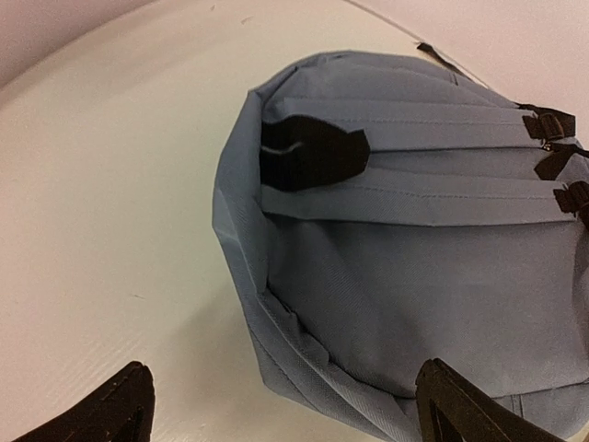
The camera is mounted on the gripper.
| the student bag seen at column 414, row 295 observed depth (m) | 0.190 |
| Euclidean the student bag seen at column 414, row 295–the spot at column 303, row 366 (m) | 0.084 |
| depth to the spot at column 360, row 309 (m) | 0.183 |
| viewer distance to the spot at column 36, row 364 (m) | 0.157 |
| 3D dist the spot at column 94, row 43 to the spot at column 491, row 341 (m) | 0.515 |
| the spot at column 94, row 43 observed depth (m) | 0.310 |
